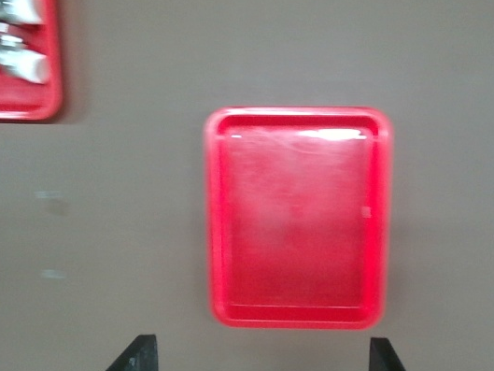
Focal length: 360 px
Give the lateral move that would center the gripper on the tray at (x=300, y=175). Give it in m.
0.029 m to the right or so.
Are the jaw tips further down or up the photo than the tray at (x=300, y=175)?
In the photo, the jaw tips appear further down.
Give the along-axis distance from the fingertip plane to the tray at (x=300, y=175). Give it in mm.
399 mm from the fingertips.
